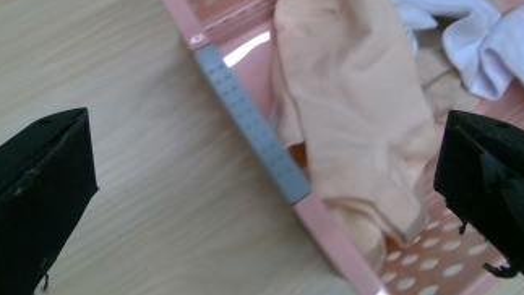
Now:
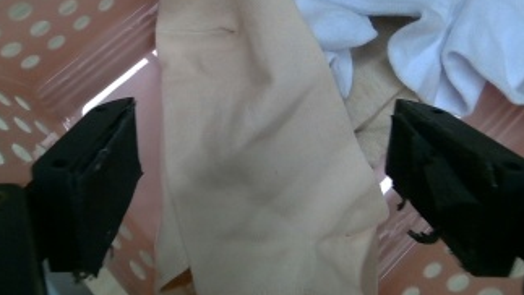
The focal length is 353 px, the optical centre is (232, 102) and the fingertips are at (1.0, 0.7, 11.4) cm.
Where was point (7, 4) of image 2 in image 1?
out of view
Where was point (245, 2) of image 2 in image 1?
out of view
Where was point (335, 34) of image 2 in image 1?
[410, 17]
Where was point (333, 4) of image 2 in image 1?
[407, 2]
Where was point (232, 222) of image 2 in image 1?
[334, 118]
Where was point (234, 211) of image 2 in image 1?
[336, 112]
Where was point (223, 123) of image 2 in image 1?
[329, 60]
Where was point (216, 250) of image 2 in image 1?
[324, 134]
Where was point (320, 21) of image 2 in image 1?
[399, 9]
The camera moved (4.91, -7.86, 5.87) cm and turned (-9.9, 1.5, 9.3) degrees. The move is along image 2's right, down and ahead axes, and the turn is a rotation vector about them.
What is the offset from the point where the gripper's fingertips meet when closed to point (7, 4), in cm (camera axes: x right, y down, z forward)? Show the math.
In image 1: out of view, so can't triangulate
Depth ≈ 13.1 cm
Right of the camera = (x − centre x) × depth / focal length = (7 − 232) × 13.1 / 353 = -8.3 cm
Down from the camera = (y − centre y) × depth / focal length = (4 − 102) × 13.1 / 353 = -3.6 cm
From the fingertips = (right, down, depth) − fingertips = (-8.3, -3.6, 13.1) − (1.0, 0.7, 11.4) = (-9.3, -4.3, 1.7) cm
Would the fingertips close on that exact spot? no
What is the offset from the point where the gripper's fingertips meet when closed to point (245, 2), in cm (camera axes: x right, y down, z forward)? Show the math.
In image 1: out of view, so can't triangulate
Depth ≈ 15.1 cm
Right of the camera = (x − centre x) × depth / focal length = (245 − 232) × 15.1 / 353 = 0.6 cm
Down from the camera = (y − centre y) × depth / focal length = (2 − 102) × 15.1 / 353 = -4.3 cm
From the fingertips = (right, down, depth) − fingertips = (0.6, -4.3, 15.1) − (1.0, 0.7, 11.4) = (-0.4, -5.0, 3.7) cm
Would the fingertips close on that exact spot? no
